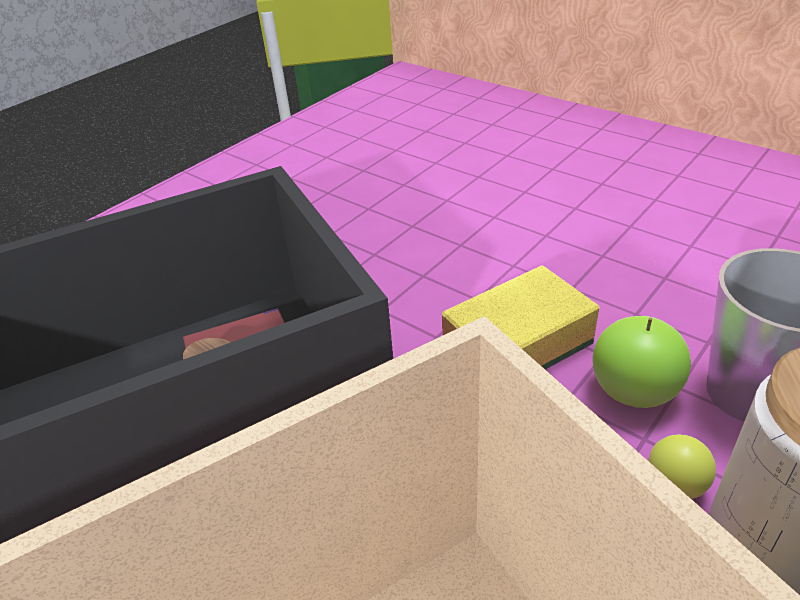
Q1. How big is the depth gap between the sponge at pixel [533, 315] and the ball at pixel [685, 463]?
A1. 11 centimetres

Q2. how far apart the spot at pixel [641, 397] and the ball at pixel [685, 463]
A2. 6 centimetres

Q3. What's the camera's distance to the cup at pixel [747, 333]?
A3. 43 centimetres

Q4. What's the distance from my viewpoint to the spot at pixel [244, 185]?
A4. 54 centimetres

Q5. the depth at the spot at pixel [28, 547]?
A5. 24 centimetres

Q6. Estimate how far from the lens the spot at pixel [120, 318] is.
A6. 56 centimetres

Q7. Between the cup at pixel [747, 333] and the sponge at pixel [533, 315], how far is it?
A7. 15 centimetres

